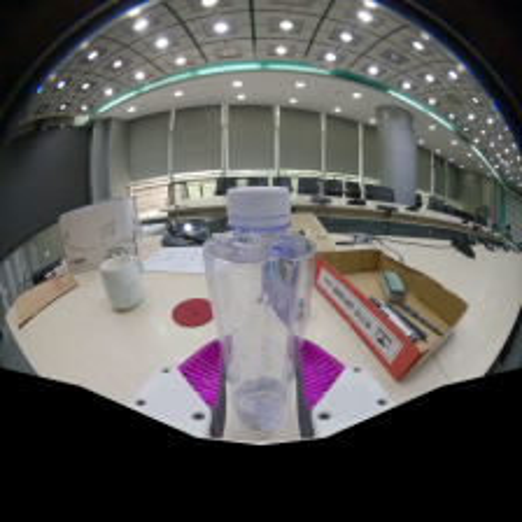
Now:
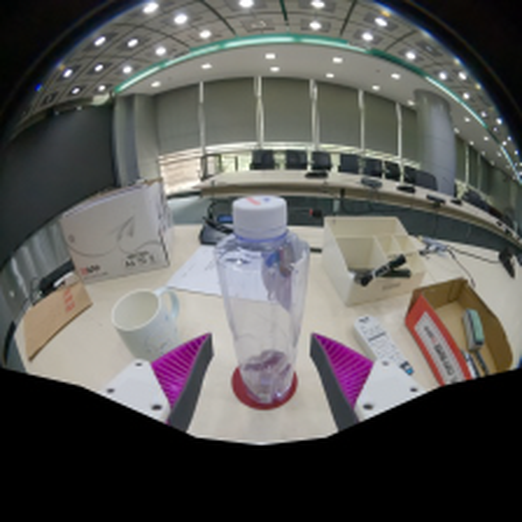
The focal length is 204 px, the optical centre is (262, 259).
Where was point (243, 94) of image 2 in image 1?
[210, 122]
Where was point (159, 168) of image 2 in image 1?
[129, 195]
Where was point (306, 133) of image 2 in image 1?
[268, 160]
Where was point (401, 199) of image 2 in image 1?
[350, 211]
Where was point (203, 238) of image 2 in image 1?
[165, 242]
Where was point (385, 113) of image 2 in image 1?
[347, 134]
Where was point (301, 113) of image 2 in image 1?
[264, 139]
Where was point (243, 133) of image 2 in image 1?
[209, 161]
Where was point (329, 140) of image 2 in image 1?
[290, 165]
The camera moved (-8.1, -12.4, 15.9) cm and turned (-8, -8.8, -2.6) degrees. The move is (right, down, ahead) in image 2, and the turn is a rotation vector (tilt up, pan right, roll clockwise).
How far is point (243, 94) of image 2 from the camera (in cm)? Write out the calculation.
In image 1: (210, 122)
Lens distortion: too large to triangulate
Depth ≈ 361.3 cm
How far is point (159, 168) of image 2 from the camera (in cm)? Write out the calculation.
In image 1: (129, 195)
Lens distortion: too large to triangulate
Depth ≈ 431.5 cm
